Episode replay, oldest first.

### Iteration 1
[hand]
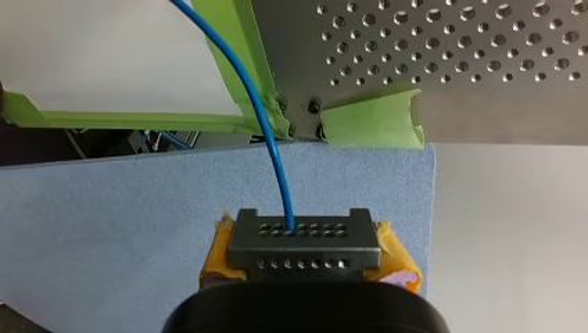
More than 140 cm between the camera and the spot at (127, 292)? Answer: No
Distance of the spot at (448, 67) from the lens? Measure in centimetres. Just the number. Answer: 29.2
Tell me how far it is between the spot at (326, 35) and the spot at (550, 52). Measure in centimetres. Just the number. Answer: 14.6
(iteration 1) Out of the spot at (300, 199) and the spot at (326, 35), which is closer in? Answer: spot at (326, 35)
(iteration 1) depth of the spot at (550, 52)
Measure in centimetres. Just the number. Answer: 27.0

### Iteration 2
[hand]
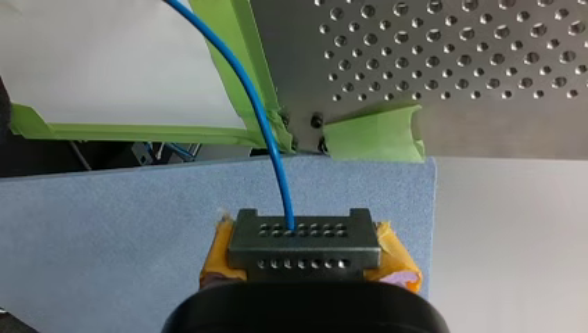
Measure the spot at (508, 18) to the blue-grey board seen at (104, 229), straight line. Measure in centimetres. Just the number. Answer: 44.5
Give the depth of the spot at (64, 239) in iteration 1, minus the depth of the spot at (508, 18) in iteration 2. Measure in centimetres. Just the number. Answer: 25.9
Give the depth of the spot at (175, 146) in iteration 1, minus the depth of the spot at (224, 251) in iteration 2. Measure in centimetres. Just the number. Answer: 88.3

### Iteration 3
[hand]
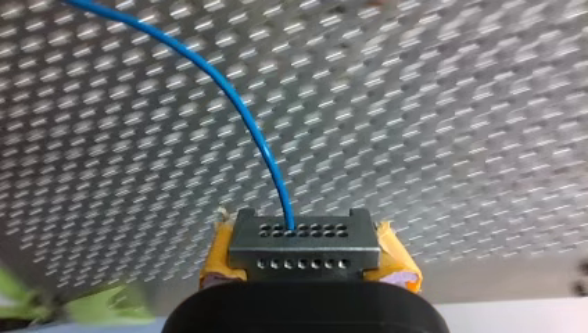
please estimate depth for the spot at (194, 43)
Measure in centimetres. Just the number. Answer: 24.3
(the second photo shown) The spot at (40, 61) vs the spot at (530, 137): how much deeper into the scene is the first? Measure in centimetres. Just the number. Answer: 6.8
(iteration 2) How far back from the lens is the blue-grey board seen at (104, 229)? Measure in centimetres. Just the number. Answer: 48.3
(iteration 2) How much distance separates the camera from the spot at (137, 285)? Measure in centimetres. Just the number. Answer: 56.6
